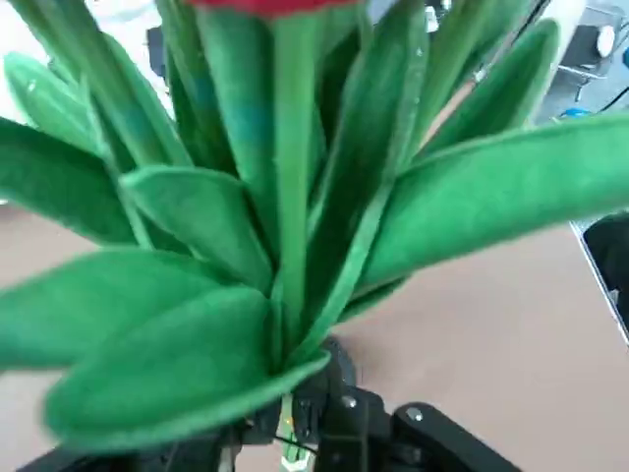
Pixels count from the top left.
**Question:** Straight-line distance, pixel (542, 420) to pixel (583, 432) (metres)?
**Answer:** 0.059 m

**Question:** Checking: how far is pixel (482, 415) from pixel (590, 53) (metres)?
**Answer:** 1.393 m

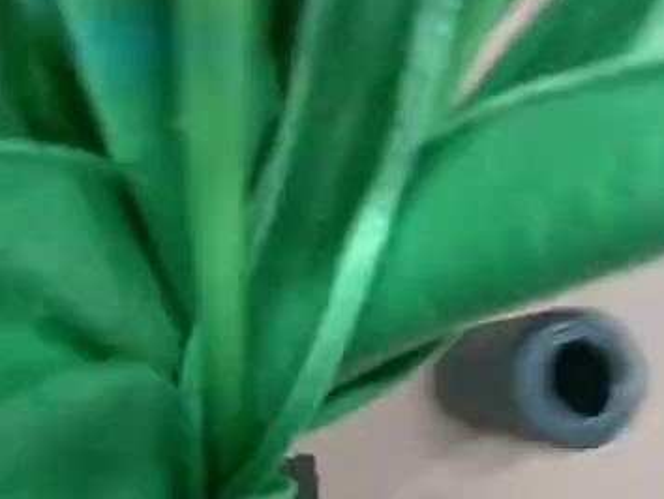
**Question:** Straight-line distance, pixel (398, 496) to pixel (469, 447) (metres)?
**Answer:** 0.078 m

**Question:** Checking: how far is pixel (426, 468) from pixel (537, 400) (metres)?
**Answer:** 0.201 m

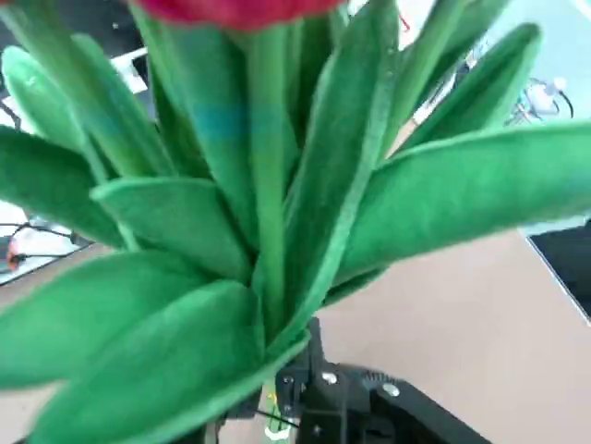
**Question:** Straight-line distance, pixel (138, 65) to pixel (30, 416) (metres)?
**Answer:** 0.644 m

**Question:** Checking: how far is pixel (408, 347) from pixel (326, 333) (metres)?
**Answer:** 0.142 m

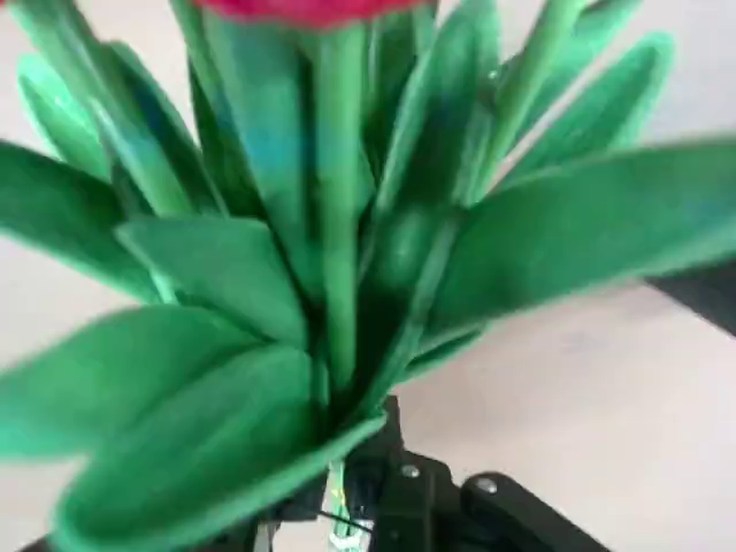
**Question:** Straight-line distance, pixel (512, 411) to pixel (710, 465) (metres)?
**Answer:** 0.217 m

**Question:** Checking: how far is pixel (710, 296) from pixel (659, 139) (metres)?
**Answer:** 0.143 m

